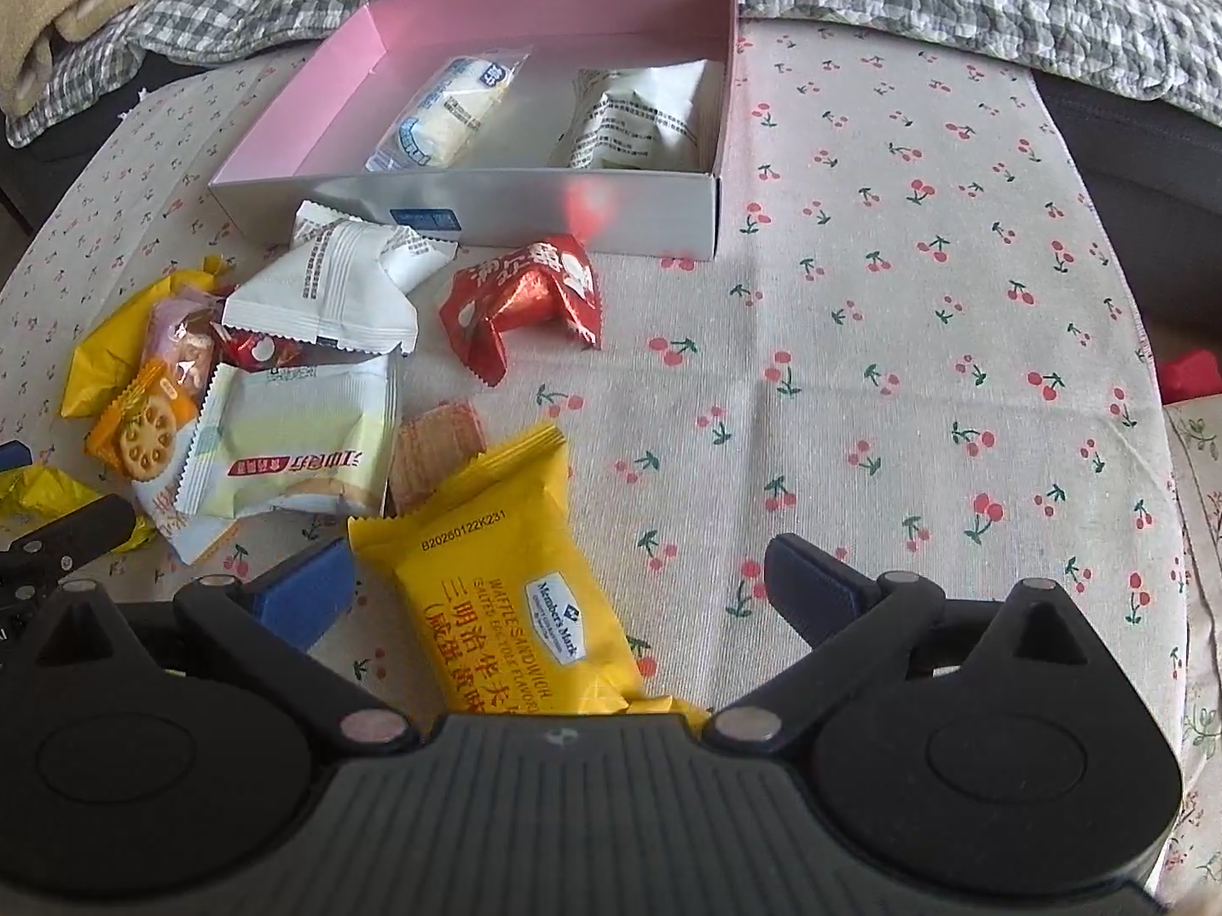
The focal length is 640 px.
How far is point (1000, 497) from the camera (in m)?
0.178
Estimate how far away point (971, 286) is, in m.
0.222
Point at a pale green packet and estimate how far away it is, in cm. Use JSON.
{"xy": [291, 444], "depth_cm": 20.8}
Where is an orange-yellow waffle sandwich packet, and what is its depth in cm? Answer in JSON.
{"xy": [512, 581], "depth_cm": 15.7}
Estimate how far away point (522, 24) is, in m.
0.364
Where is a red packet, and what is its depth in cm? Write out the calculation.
Pixel: (525, 304)
Edge pixels: (447, 338), (597, 283)
Size in the image = sqrt((597 - 447)**2 + (338 - 283)**2) = 160 px
Actual size ~ 6.1 cm
Distance from the camera = focal length * actual size / size in the image = 640 * 6.1 / 160 = 24.4 cm
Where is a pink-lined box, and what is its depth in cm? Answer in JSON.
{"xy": [478, 9], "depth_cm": 36.0}
